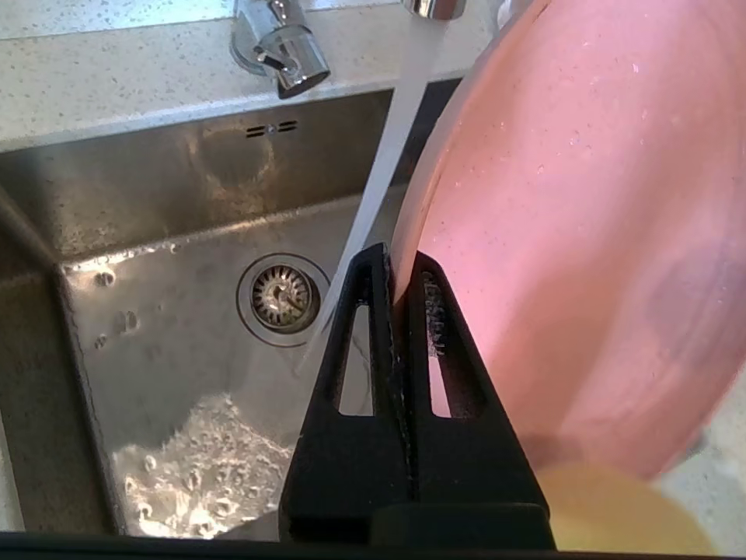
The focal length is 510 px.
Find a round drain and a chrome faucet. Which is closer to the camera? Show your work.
Round drain: at (280, 278), depth ≈ 63.1 cm
Chrome faucet: at (273, 43), depth ≈ 38.2 cm
Compare the depths: 38.2 < 63.1
Answer: chrome faucet
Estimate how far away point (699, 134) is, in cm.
17.8
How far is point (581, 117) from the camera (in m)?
0.154
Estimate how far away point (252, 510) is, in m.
0.528
